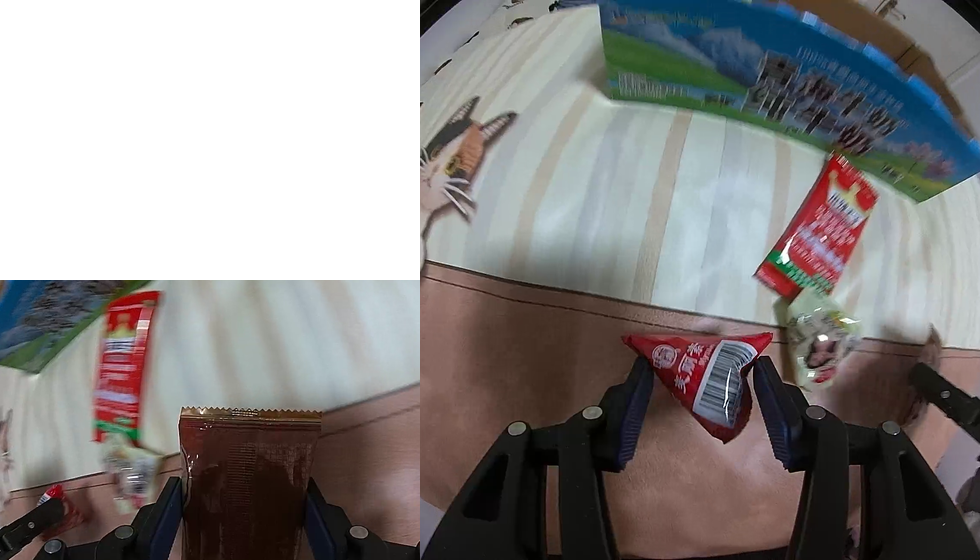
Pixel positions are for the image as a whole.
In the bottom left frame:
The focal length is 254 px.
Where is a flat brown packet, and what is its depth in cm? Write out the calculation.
Pixel: (246, 496)
Edge pixels: (184, 494), (304, 498)
Span in pixels = sqrt((304 - 184)**2 + (498 - 494)**2) = 120 px
Real span ~ 5.2 cm
Depth = focal length * real span / span in pixels = 254 * 5.2 / 120 = 11.0 cm
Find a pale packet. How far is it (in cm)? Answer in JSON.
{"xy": [131, 471], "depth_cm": 19.1}
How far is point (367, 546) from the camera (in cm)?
6.5
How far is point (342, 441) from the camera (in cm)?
13.4
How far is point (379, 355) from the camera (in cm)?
12.2
